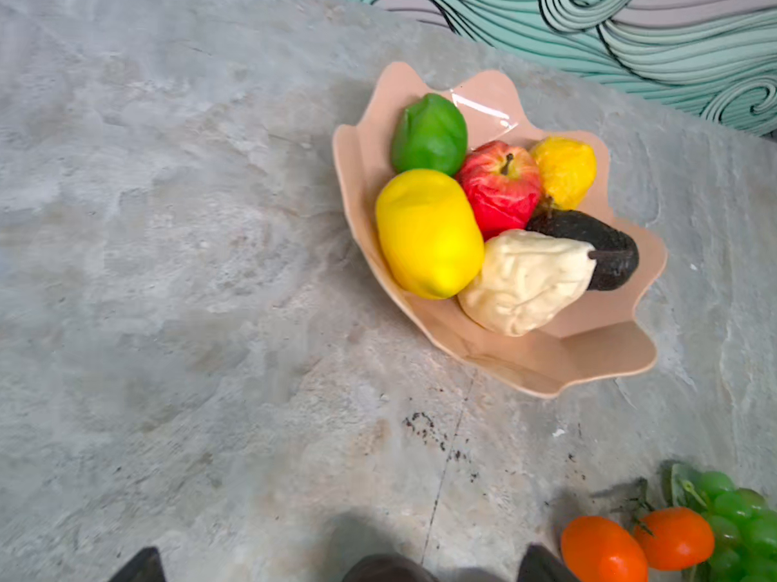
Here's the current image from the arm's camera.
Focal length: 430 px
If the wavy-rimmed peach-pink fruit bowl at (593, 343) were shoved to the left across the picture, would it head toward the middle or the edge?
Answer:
the middle
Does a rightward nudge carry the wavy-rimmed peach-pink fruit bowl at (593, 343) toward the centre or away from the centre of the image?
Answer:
away from the centre
